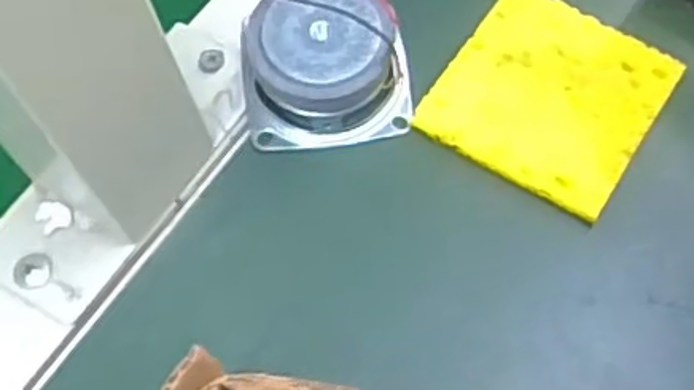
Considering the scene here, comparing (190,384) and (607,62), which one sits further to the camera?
(607,62)

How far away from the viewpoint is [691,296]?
10.49 inches

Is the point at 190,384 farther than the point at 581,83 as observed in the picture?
No

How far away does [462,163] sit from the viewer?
0.943ft

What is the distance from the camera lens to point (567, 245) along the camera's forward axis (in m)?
0.277

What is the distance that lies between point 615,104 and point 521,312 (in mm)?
74

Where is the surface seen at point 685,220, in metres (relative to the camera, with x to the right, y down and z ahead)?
(0.105, 0.008, 0.275)

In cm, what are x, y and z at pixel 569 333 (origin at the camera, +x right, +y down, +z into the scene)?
(6.8, 4.2, 27.4)

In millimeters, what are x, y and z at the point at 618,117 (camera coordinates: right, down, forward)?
(87, -25, 286)

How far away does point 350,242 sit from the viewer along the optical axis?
28.5cm

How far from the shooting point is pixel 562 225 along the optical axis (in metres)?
0.278

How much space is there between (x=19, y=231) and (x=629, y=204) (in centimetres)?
18.4

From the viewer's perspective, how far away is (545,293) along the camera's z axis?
0.277 metres

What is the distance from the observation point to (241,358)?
27.3 centimetres

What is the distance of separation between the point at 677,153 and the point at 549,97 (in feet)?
0.147

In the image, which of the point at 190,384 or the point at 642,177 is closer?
the point at 190,384

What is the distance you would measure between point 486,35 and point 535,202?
2.35 inches

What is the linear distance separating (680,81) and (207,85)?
0.155 meters

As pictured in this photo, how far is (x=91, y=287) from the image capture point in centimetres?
27.8

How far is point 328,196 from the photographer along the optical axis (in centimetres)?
28.6

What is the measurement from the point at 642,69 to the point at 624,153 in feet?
0.104
